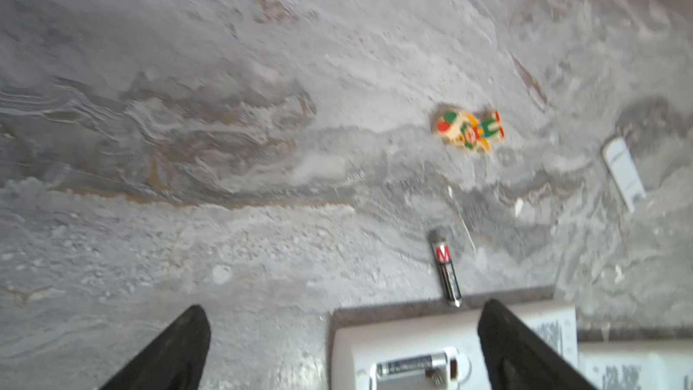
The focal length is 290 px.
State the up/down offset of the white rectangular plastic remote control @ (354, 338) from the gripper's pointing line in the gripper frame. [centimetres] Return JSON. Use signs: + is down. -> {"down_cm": 7.8}
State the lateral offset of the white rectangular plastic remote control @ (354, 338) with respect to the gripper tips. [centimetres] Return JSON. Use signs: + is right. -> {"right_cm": 0.8}
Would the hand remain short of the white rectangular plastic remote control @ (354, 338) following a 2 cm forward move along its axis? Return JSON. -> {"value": true}
